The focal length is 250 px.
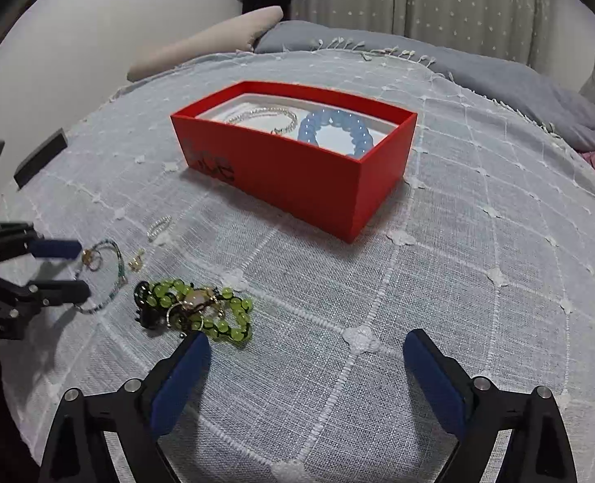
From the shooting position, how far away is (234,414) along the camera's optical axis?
3.49 inches

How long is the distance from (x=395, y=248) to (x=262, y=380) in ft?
0.338

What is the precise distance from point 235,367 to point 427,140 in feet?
0.916

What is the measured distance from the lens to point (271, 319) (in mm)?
119

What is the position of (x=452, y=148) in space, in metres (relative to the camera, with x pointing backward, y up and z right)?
(-0.231, 0.108, 0.171)

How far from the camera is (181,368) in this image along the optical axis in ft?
0.257

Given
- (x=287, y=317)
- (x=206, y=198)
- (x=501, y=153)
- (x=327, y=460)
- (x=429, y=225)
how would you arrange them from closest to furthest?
(x=327, y=460)
(x=287, y=317)
(x=429, y=225)
(x=206, y=198)
(x=501, y=153)

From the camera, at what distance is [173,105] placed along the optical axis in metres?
0.380

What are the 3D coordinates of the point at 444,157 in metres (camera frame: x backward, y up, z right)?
(-0.217, 0.089, 0.148)

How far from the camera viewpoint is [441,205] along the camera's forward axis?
168 millimetres

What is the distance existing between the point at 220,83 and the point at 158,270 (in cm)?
47.1

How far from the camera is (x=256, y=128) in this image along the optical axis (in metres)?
0.185

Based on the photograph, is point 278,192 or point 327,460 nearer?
point 327,460

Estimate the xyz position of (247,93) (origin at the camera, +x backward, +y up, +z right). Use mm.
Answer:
(-228, 155, -53)

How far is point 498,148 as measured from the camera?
24.2 cm

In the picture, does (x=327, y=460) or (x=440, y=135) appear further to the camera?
(x=440, y=135)

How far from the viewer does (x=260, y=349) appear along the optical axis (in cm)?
10.9

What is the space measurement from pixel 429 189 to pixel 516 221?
8.7 cm

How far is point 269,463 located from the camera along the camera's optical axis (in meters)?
0.073

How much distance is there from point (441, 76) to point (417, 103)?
0.332 m

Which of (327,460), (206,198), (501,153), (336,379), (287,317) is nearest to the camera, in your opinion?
(327,460)

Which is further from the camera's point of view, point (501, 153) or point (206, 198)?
point (501, 153)

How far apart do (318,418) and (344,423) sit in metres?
0.011
